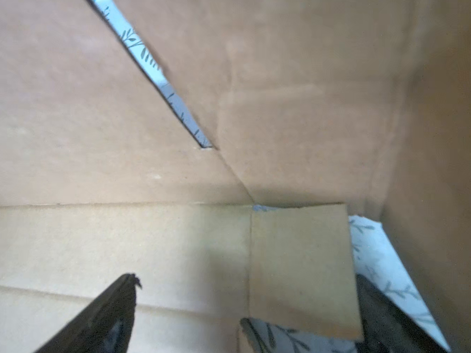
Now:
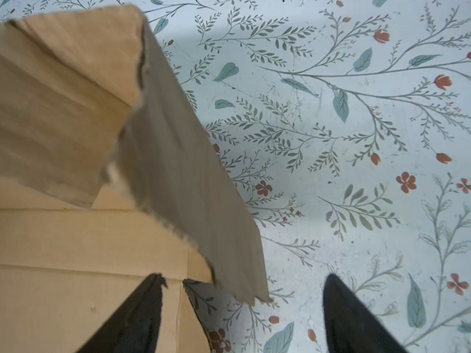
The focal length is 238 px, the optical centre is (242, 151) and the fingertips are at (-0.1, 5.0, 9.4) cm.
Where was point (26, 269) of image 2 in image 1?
[10, 292]
